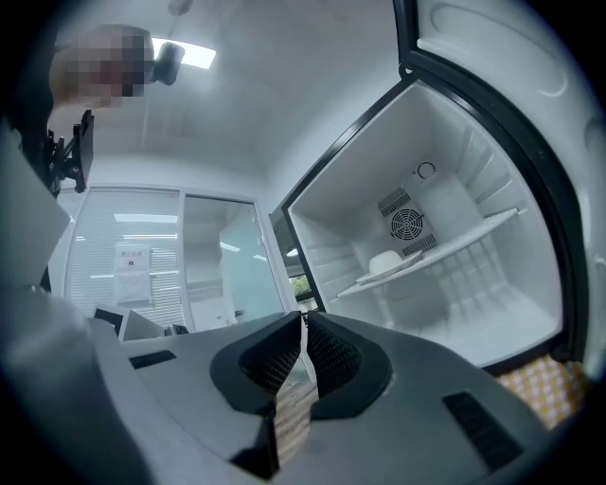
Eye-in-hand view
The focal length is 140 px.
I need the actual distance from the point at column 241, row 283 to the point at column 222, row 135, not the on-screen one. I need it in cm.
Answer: 220.1 cm.
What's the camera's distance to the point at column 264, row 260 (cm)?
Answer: 164.3 cm.
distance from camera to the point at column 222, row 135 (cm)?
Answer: 174.6 cm.
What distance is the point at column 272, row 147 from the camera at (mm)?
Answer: 1983 mm.
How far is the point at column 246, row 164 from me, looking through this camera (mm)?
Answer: 2079 mm.
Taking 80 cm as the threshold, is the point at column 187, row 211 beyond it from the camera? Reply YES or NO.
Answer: YES.
